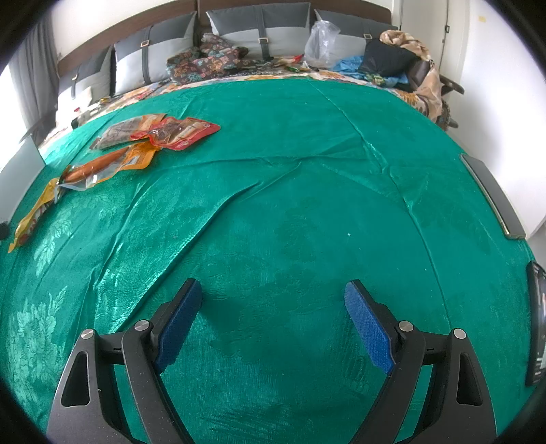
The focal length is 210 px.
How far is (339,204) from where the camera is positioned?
158 millimetres

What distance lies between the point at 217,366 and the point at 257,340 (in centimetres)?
2.7

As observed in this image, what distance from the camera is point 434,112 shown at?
0.68 meters

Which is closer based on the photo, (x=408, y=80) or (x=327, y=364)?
(x=327, y=364)

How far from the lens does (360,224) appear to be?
0.15 meters

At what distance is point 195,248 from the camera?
0.14 meters

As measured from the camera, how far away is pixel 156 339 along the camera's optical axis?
0.06 m

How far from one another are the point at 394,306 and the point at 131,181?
10.04 inches

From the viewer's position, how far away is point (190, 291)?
0.10 meters

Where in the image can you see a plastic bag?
(320, 44)

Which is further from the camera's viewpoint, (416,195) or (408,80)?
(408,80)

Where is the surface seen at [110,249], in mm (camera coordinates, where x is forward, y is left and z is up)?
(134, 130, -19)

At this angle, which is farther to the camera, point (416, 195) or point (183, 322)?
point (416, 195)

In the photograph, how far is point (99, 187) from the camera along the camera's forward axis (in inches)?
7.24

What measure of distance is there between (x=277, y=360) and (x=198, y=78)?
0.98 m

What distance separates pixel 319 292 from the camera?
0.12 meters

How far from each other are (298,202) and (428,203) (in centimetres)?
13.0

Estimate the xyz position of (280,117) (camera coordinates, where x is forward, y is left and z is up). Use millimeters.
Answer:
(259, -13, 147)
